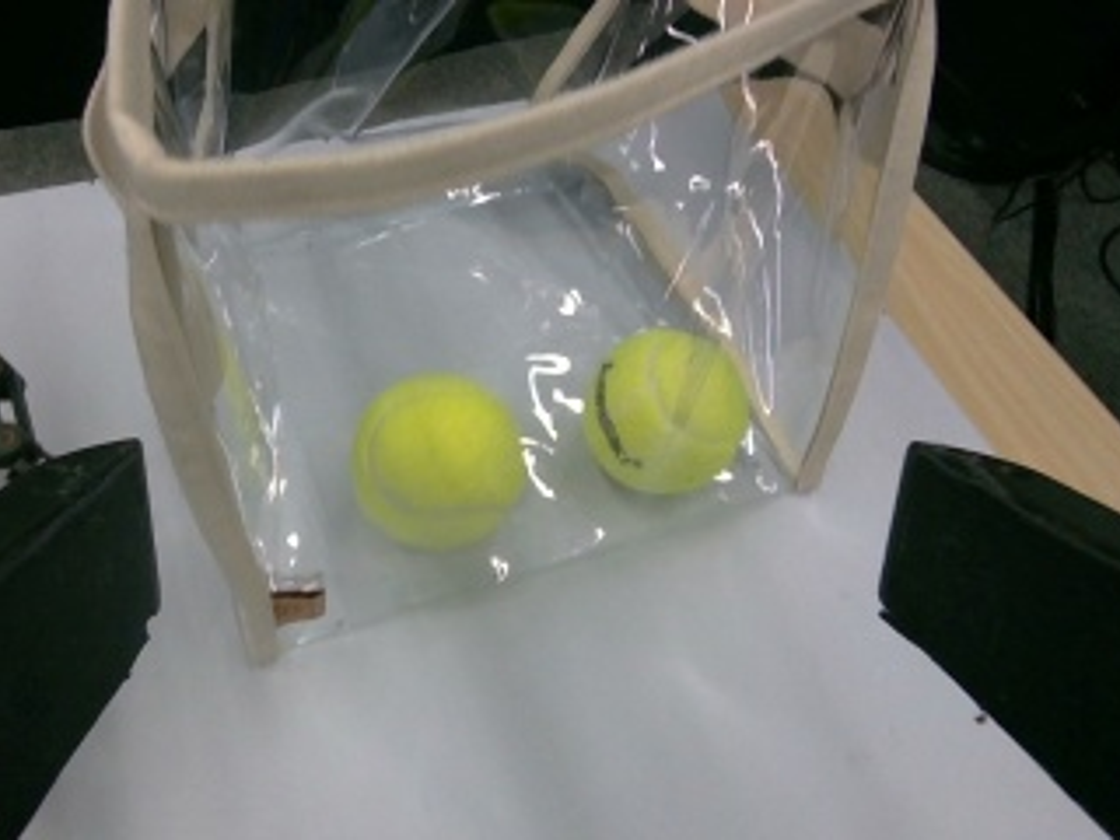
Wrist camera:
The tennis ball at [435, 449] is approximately 7 cm in width.
